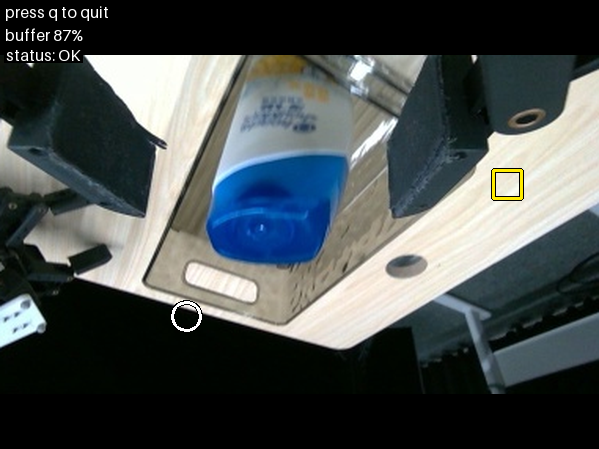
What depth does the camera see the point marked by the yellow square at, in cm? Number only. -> 31.5
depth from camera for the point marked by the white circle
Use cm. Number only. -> 107.8
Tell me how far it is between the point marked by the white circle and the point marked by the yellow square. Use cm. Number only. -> 99.6
